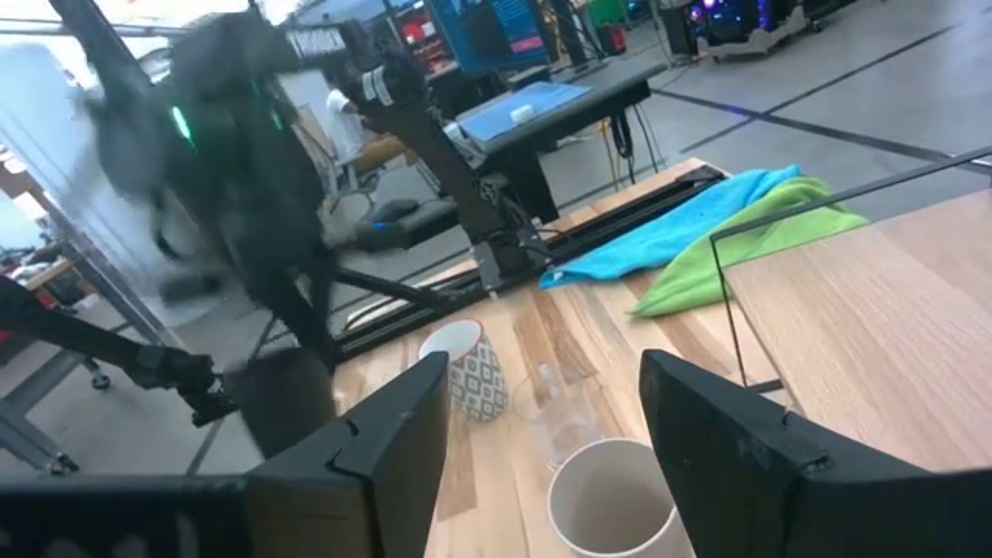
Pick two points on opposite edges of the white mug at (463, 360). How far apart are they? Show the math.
Real size ≈ 12.8 cm
Edge pixels: (440, 327), (501, 413)
Apparent size = √((501 − 440)² + (413 − 327)²) = 105 px
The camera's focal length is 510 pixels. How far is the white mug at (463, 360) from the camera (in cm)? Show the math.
Distance from the camera = focal length × real size / apparent size = 510 × 12.8 / 105 = 62.2 cm
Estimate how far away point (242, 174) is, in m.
0.35
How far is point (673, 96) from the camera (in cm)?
449.0
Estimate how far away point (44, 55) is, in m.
3.65
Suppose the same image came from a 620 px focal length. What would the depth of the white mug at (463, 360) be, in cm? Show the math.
Distance from the camera = focal length × real size / apparent size = 620 × 12.8 / 105 = 75.6 cm
